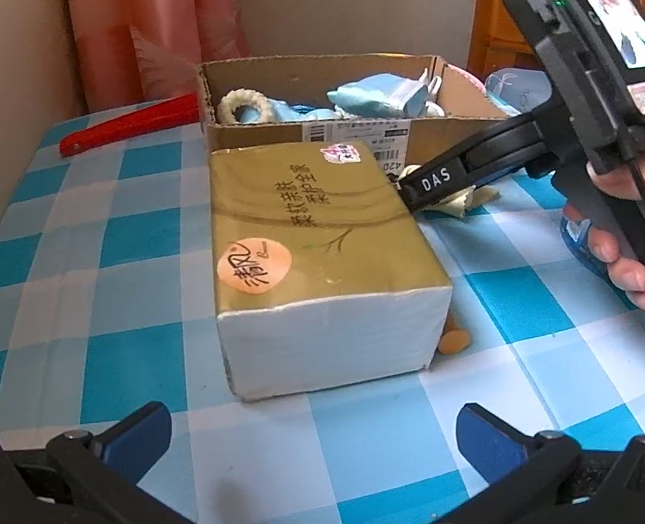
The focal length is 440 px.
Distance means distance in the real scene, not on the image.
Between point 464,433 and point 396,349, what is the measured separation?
0.065m

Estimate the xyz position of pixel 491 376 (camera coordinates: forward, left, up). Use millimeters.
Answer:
(207, -85, -56)

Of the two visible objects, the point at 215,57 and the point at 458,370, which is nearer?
the point at 458,370

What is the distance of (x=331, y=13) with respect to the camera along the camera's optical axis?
104.9cm

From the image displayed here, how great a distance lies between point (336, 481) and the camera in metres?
0.165

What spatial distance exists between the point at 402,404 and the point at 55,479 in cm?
15.4

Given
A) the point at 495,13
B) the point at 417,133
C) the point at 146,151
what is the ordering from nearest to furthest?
the point at 417,133 → the point at 146,151 → the point at 495,13

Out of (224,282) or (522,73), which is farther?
(522,73)

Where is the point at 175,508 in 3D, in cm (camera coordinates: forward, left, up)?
(15.2, 5.9, -9.8)

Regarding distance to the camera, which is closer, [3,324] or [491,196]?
[3,324]

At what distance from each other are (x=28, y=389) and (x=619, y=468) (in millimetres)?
247

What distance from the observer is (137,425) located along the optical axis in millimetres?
107

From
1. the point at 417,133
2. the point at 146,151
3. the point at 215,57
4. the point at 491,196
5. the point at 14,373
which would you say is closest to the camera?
the point at 14,373

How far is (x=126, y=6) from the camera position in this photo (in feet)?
1.564

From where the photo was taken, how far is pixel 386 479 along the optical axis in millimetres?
166

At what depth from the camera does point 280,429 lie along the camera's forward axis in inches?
7.19

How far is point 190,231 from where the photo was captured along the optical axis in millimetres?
286

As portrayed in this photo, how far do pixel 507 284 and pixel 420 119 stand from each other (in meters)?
0.123

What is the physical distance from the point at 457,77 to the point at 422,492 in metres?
0.341

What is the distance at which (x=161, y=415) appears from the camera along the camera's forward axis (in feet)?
0.396

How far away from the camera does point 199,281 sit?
0.821ft

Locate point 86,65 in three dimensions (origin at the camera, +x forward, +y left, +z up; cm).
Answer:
(52.3, 33.0, 28.7)
